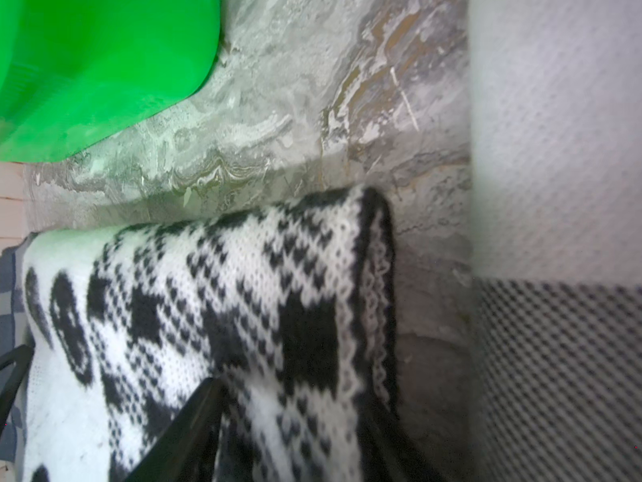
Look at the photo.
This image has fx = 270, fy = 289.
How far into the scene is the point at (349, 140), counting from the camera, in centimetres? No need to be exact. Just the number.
12
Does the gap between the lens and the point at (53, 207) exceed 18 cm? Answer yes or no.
yes
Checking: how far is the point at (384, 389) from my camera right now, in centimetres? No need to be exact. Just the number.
10
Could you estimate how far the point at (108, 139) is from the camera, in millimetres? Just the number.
236
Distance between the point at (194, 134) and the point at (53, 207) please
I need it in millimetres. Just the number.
321
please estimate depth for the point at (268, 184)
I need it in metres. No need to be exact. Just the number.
0.14
